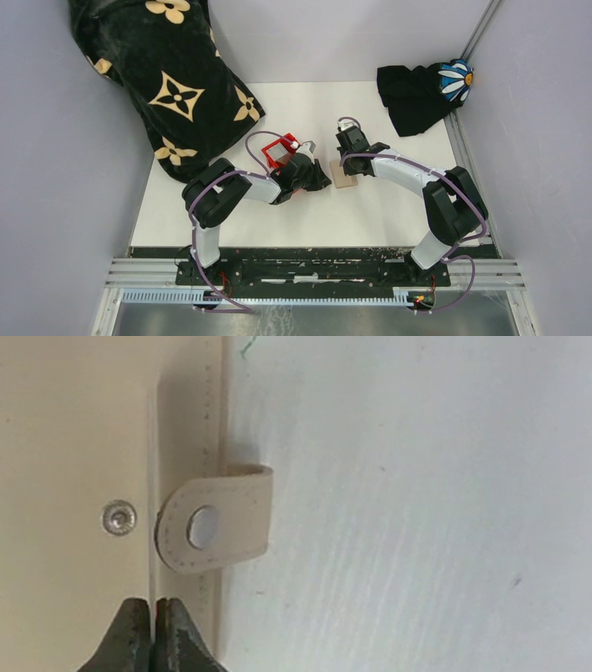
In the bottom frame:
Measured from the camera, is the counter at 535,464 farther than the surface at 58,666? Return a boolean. true
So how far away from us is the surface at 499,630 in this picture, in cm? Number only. 22.3
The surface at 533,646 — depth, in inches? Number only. 9.0
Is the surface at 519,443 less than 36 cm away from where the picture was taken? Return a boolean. true
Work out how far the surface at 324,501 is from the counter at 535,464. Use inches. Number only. 2.4
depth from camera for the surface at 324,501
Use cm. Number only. 19.9
